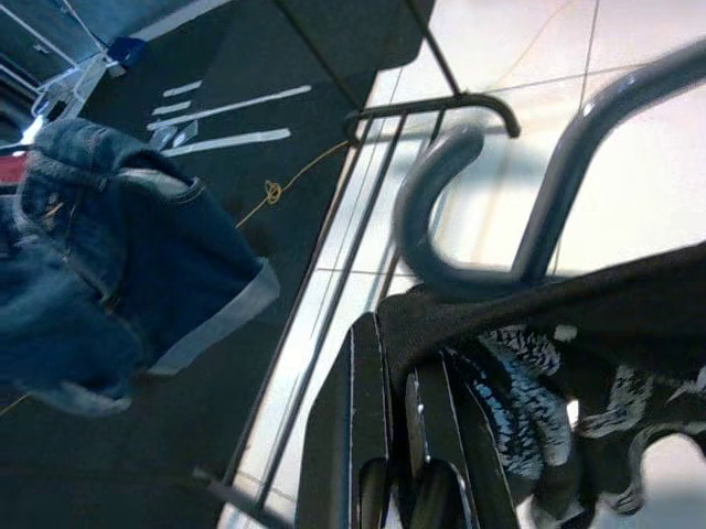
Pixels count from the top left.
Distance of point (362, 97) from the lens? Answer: About 144.1 cm.
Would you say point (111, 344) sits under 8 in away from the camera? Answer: No.
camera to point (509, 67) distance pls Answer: About 122.1 cm.
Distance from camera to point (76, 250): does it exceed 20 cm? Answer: Yes.
